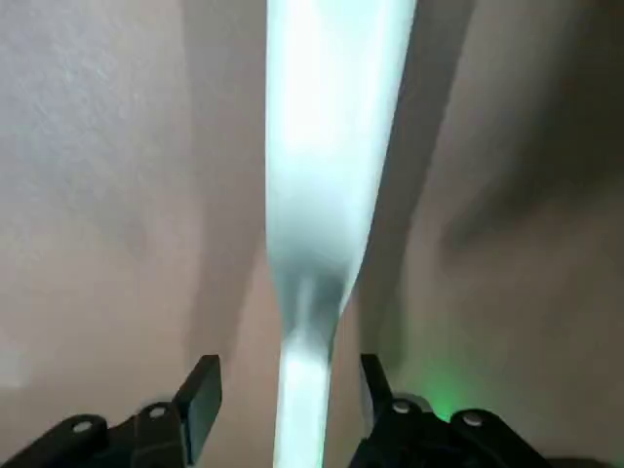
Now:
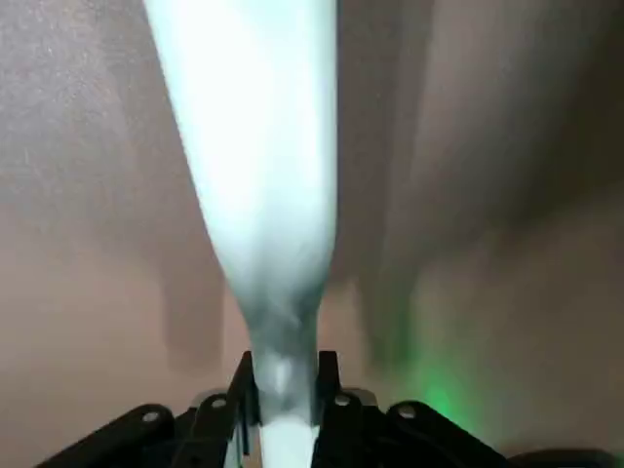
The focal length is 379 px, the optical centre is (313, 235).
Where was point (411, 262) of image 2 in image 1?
[408, 279]
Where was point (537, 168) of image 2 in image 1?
[511, 200]
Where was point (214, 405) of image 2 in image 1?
on the gripper
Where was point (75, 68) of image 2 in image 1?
[139, 127]
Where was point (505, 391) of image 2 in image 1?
[500, 398]
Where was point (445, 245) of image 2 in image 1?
[436, 264]
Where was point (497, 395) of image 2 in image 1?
[493, 401]
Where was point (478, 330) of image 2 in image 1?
[470, 339]
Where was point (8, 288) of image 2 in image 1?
[69, 298]
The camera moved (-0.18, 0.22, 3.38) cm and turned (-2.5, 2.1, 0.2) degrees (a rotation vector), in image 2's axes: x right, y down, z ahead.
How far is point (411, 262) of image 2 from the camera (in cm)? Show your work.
Match in image 1: (408, 279)
Lens distortion: small
Corrected for the turn = (408, 279) rotated by (2.5, -2.1, -0.2) degrees = (393, 262)
Disparity in x = 393 - 411 = -18 px
Pixels from centre = 393 - 313 = 80 px
Depth = (focal length * move right - pixels from centre * move ahead) / disparity = (379 * (-0.18) - 80 * 3.38) / (-18) = (-68.22 - 270.4) / (-18) = -338.62 / (-18) = 18.8 cm
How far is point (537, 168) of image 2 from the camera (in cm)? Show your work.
Match in image 1: (511, 200)
Lens distortion: small
Corrected for the turn = (511, 200) rotated by (2.5, -2.1, -0.2) degrees = (494, 183)
Disparity in x = 494 - 537 = -43 px
Pixels from centre = 494 - 313 = 181 px
Depth = (focal length * move right - pixels from centre * move ahead) / disparity = (379 * (-0.18) - 181 * 3.38) / (-43) = (-68.22 - 611.78) / (-43) = -680 / (-43) = 15.8 cm
